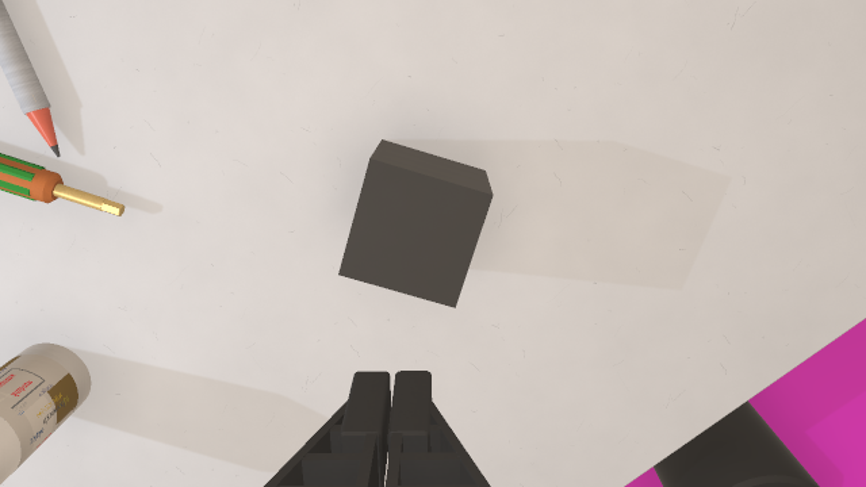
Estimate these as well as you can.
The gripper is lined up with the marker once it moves 208 millimetres left and 44 millimetres up.
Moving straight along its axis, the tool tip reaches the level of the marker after 231 millimetres.
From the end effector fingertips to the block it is 181 millimetres.
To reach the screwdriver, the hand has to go left.
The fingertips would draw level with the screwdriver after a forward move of 225 millimetres.
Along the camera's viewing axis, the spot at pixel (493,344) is 392 millimetres out.
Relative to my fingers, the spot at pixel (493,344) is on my right.
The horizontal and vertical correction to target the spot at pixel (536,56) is 61 millimetres right and 55 millimetres up.
